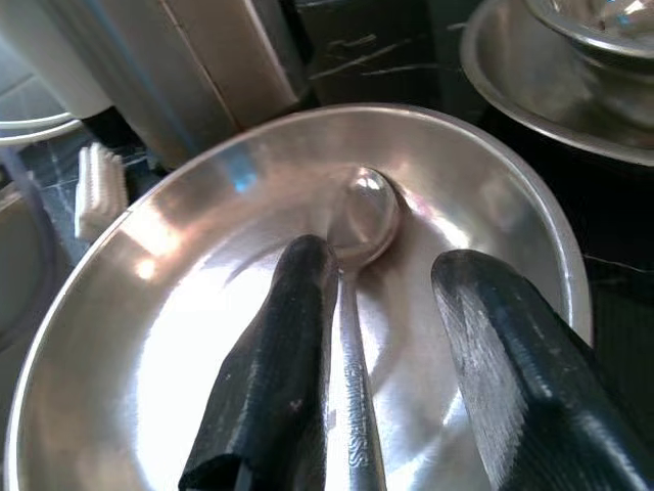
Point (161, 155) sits 24.5 cm from the camera.
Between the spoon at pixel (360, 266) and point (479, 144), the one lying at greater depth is the spoon at pixel (360, 266).
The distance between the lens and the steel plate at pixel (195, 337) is 17.1 cm.
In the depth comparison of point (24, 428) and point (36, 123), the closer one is point (24, 428).
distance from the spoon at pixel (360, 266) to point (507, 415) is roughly 10.5 cm
